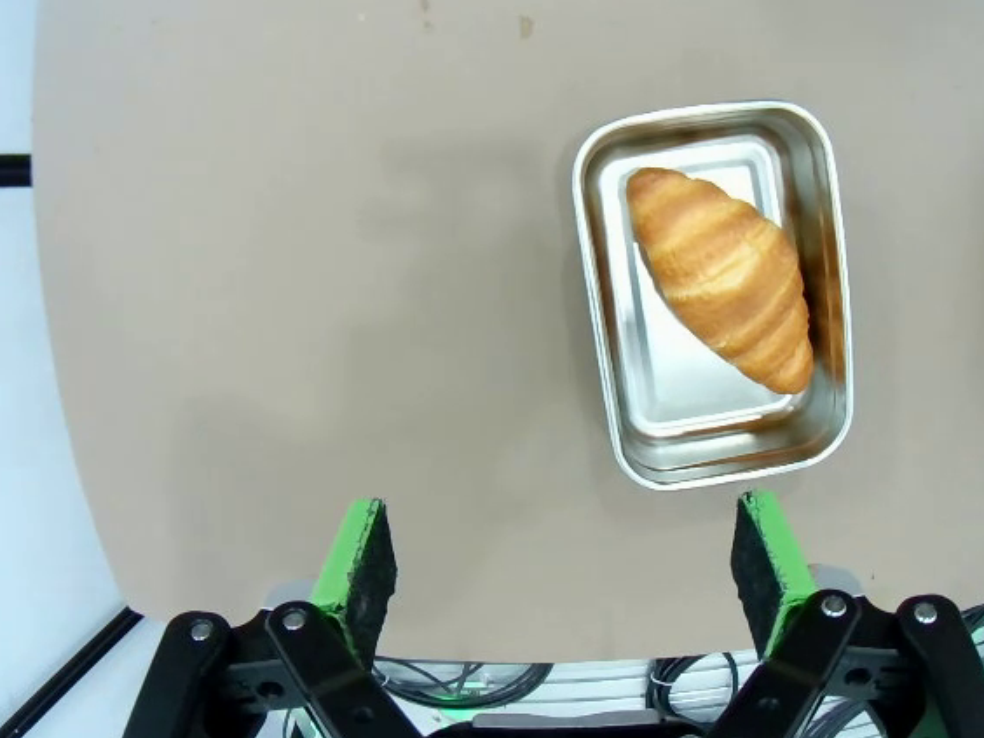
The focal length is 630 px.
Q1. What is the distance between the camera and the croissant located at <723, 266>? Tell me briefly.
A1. Approximately 29.2 centimeters.

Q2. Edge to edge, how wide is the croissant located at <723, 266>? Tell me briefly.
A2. Something like 6.8 centimeters.

